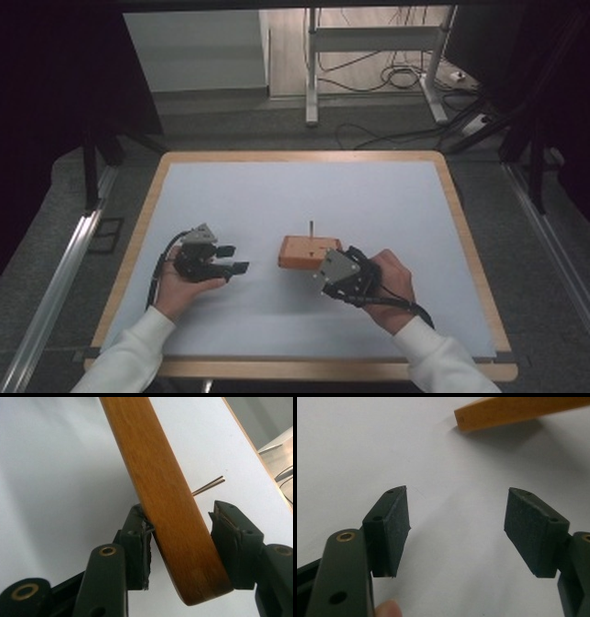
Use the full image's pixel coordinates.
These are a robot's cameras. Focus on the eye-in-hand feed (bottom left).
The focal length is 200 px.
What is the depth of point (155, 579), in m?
0.198
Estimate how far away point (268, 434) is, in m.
1.550
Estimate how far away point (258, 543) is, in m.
0.074
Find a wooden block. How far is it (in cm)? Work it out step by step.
Pixel: (164, 497)
Opposite edges: (141, 504), (187, 484)
Apparent span = sqrt((187 - 141)^2 + (504 - 484)^2) = 50 px
Actual span: about 2.3 cm
Depth = focal length * actual span / apparent span = 200 * 2.3 / 50 = 9.2 cm
